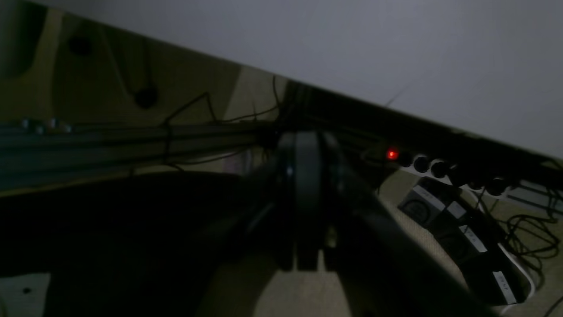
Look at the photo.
Q1. What's the depth to the surface at [63, 95] (centimeters)? Format: JSON
A1. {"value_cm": 142.5}

Q2. What's the depth to the surface at [167, 2] (centimeters)? Format: JSON
A2. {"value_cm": 22.4}

Q3. What's the depth to the surface at [6, 162] (centimeters)? Format: JSON
A3. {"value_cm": 37.1}

Q4. What's the depth to the surface at [144, 69] (centimeters)? Format: JSON
A4. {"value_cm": 122.6}

Q5. What's the depth to the surface at [481, 39] (centimeters)? Format: JSON
A5. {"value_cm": 13.5}

Q6. What's the depth to the surface at [12, 59] (centimeters)? Format: JSON
A6. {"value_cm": 80.4}

Q7. From this vantage point, how far off is the surface at [447, 76] (centimeters)? Format: JSON
A7. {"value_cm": 14.3}

Q8. Report the point-to-point distance between the surface at [6, 162] and the surface at [167, 2]. Answer in centimeters. Format: JSON
A8. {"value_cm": 28.8}

